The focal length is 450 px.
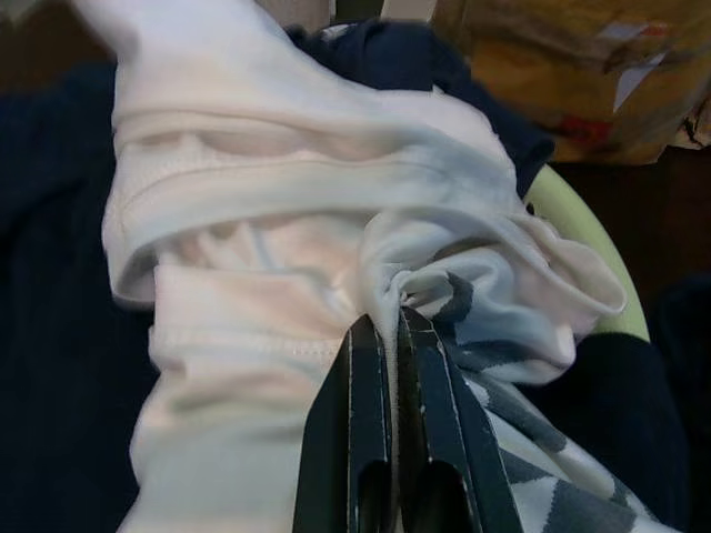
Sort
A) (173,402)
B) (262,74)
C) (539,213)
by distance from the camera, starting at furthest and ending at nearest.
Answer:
(539,213) → (262,74) → (173,402)

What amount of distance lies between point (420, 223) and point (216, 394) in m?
0.068

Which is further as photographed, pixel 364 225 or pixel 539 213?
pixel 539 213

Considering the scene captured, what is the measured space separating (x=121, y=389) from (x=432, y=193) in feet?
0.366

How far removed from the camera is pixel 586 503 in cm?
8.1

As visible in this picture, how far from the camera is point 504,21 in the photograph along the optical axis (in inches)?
10.55

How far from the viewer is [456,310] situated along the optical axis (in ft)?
0.383

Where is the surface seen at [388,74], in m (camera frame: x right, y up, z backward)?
(0.016, 0.102, -0.239)

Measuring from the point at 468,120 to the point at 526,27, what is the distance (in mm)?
117

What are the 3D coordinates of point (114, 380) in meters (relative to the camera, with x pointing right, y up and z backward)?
(-0.076, -0.036, -0.139)

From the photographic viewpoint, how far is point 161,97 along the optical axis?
0.439 feet

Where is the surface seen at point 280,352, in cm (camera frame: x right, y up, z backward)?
(-1.9, -2.1, -10.7)

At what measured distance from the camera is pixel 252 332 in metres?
0.110

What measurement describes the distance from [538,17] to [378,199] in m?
0.203

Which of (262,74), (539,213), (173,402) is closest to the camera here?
(173,402)

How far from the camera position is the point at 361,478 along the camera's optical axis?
6.4 cm

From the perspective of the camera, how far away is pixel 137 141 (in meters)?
0.135

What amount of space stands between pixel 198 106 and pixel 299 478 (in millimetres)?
109

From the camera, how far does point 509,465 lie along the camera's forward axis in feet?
0.289

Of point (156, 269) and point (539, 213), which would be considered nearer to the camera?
point (156, 269)

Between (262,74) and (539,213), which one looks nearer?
(262,74)

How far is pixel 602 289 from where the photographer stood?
0.142m

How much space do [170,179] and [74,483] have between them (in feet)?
0.289
